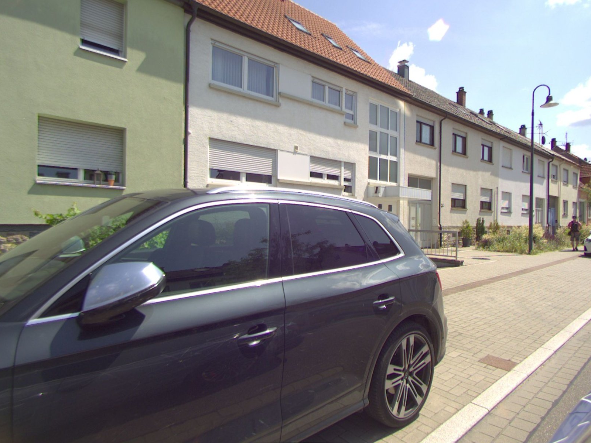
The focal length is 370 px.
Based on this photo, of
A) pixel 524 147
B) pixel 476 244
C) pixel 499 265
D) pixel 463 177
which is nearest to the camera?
pixel 499 265

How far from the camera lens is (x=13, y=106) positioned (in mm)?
7349

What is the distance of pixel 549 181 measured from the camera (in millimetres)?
29975

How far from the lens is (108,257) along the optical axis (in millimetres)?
2926

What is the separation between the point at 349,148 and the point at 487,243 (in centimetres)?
929

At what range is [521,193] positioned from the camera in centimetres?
2591

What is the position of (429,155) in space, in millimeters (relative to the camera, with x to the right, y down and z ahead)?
(6593, -3099, 17927)

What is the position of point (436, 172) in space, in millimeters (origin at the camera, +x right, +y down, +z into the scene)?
(7065, -2365, 18327)

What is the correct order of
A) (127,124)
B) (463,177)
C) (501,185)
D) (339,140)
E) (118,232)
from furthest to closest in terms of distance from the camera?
(501,185) → (463,177) → (339,140) → (127,124) → (118,232)

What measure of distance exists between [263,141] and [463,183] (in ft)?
44.9

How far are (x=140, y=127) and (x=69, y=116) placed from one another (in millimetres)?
1465

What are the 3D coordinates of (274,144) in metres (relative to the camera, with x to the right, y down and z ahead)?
(-0.68, -2.36, 11.74)

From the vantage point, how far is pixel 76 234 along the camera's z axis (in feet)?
5.76

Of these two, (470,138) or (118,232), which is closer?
(118,232)

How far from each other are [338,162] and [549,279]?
7532 millimetres

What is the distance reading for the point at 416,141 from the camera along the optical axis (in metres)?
17.1

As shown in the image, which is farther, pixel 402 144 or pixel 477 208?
pixel 477 208

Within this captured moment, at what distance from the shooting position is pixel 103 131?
341 inches

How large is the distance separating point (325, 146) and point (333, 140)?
0.48 m

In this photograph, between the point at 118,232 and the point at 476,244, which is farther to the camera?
the point at 476,244

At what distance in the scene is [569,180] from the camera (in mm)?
34422

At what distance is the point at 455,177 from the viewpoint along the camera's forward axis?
19.7 m

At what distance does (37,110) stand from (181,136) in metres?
3.09
